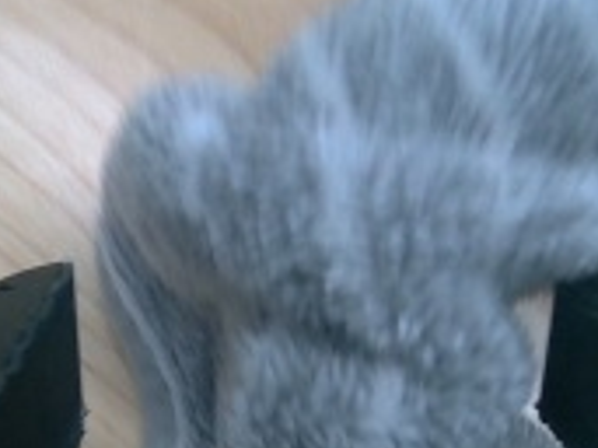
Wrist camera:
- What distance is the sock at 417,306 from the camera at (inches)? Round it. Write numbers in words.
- Four inches.
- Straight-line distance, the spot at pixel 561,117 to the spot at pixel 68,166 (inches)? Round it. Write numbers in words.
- Four inches.
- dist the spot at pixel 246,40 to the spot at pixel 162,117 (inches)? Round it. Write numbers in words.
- Three inches.
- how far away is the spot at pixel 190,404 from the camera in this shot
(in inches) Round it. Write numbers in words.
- Five inches.
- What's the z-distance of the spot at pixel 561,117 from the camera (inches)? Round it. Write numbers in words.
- Four inches.
